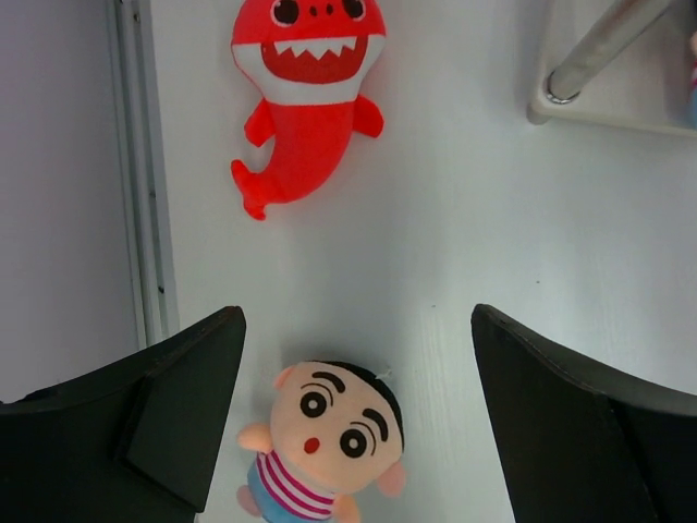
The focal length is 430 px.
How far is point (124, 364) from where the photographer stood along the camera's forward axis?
0.301 feet

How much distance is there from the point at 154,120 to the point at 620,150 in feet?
1.56

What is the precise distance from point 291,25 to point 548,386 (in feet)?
1.12

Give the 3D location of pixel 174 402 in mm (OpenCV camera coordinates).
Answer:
(-40, 32, 95)

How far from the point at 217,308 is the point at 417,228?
22.4 centimetres

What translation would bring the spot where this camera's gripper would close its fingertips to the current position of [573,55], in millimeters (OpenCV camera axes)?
(152, -164, 144)

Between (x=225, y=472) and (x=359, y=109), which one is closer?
(x=359, y=109)

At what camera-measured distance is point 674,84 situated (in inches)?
13.13

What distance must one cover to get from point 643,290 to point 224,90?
0.46m

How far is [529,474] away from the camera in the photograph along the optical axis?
0.330ft

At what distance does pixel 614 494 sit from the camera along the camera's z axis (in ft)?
0.22

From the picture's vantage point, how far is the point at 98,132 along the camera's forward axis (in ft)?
1.52

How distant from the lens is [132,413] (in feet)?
0.26

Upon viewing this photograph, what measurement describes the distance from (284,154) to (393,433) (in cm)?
26.3

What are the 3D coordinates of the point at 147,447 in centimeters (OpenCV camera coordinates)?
(-4.1, 3.6, 8.3)

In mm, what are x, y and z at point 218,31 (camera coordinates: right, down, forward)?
(-142, -242, 441)

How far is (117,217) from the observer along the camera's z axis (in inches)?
18.95

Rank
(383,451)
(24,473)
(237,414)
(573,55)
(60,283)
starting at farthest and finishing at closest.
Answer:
(237,414), (60,283), (383,451), (573,55), (24,473)

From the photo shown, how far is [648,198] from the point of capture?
396mm

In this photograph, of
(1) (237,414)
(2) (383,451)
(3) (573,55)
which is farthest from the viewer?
(1) (237,414)

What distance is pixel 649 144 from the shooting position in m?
0.40

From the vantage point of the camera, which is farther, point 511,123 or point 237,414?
point 237,414

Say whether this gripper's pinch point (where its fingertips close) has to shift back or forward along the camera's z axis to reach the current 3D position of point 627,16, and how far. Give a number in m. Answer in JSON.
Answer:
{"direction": "forward", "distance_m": 0.082}

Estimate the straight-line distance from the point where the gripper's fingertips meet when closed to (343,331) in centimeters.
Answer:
28.8

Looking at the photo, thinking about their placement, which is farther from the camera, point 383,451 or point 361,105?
point 361,105

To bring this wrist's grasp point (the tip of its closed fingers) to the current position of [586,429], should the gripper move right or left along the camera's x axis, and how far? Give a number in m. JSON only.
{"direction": "right", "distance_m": 0.040}

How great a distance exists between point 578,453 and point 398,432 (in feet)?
0.98
